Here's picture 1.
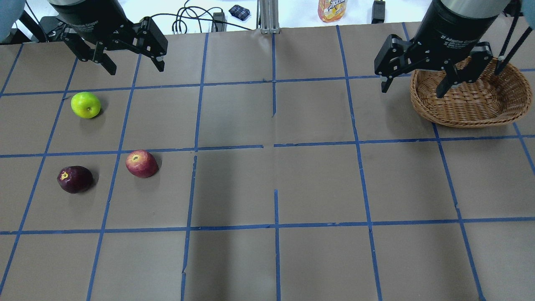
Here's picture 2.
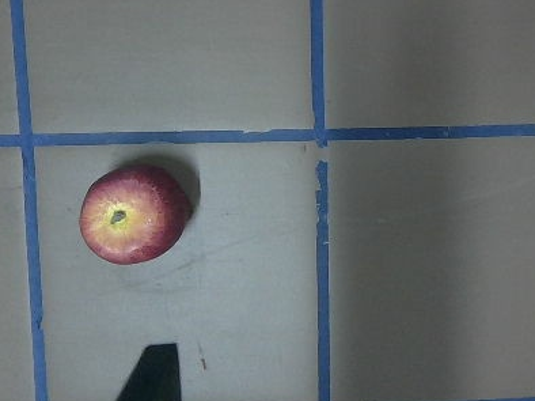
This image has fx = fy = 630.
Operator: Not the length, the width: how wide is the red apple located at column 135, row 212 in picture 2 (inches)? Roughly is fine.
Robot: 3 in.
